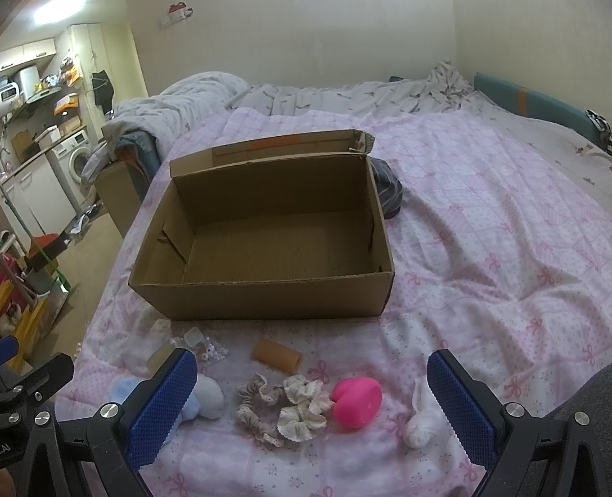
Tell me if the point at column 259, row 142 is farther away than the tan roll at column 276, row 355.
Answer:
Yes
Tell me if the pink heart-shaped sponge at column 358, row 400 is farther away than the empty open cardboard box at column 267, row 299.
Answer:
No
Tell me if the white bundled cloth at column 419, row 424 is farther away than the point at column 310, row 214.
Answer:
No
